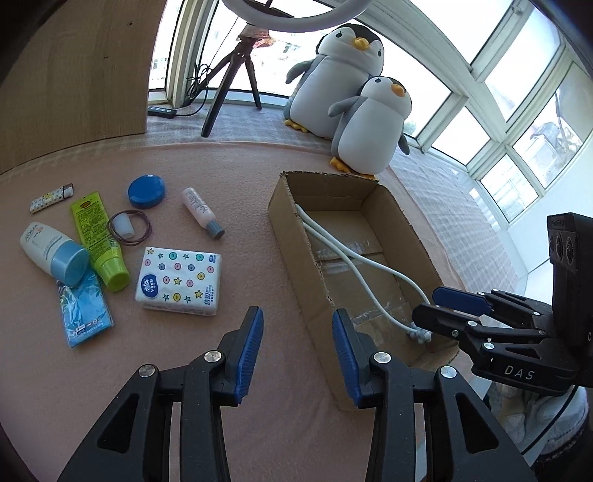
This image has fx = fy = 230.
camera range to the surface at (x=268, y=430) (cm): 15.8
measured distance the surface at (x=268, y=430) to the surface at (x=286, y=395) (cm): 3.9
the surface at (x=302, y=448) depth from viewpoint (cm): 15.5
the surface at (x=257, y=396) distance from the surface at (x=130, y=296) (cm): 15.1
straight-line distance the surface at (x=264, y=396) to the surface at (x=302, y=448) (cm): 6.7
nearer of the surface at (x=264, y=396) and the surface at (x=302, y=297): surface at (x=264, y=396)
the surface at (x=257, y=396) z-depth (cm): 17.3
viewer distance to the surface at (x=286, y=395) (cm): 18.2
